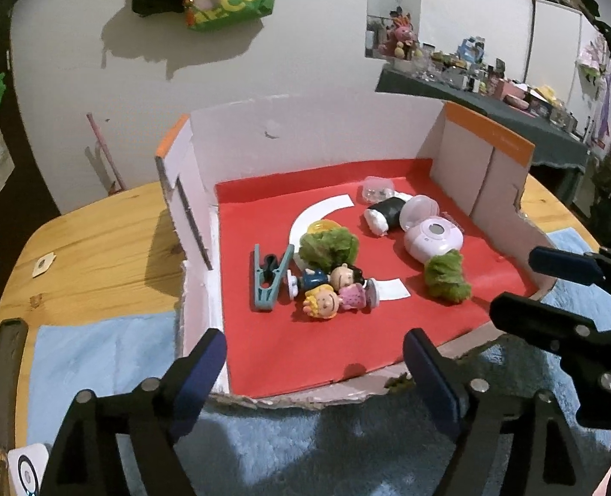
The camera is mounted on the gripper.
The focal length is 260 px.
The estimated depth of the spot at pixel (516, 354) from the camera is 0.14 m.
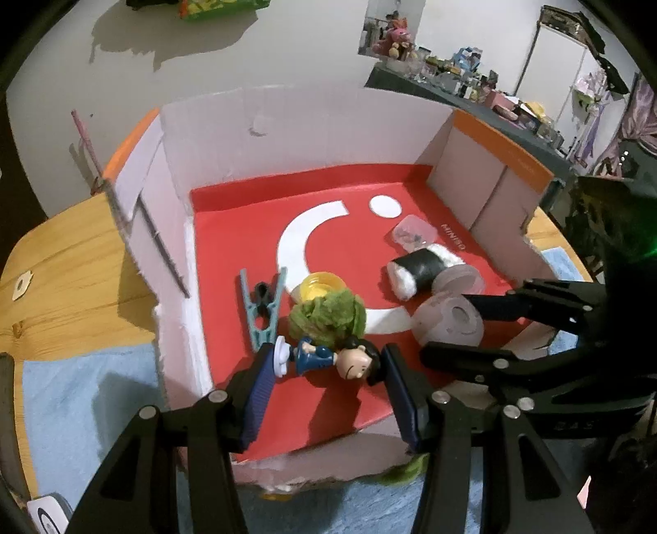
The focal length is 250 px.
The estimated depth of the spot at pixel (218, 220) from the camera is 0.20 m.
